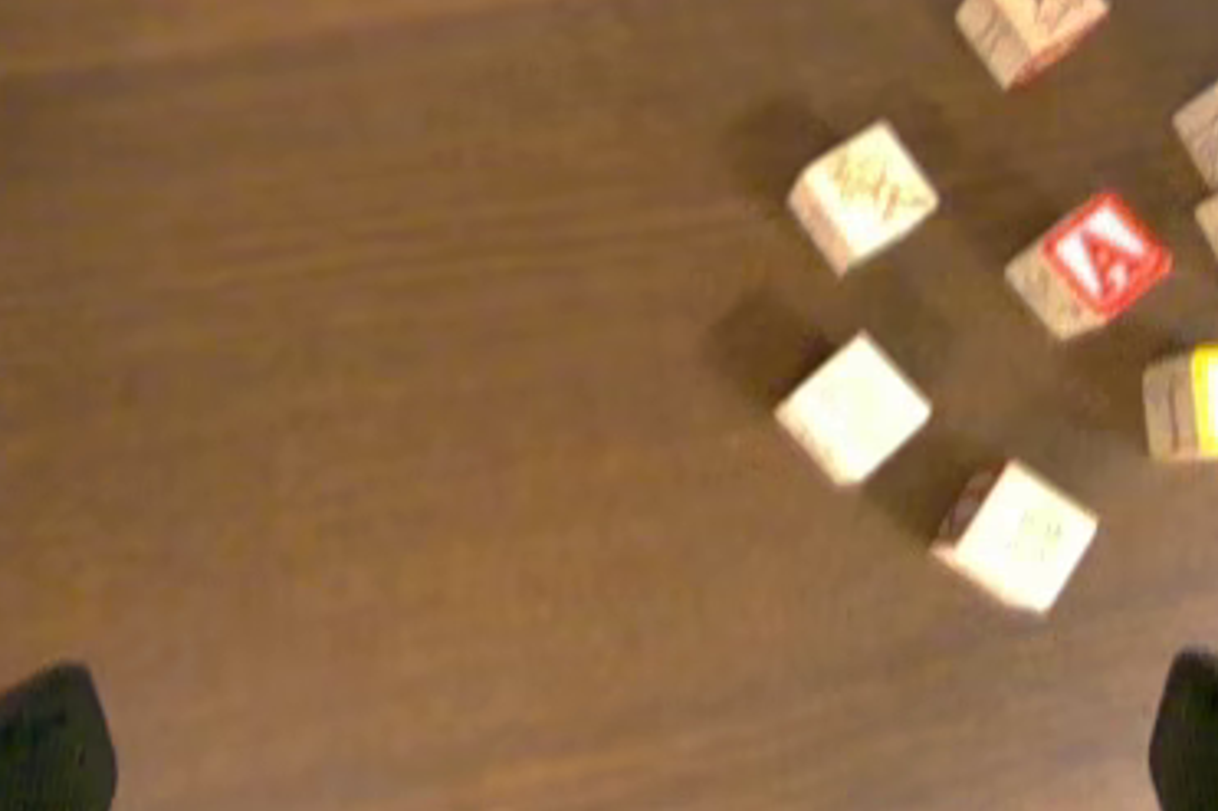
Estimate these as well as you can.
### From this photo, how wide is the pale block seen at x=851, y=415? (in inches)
1.4

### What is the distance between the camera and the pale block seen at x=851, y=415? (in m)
0.306

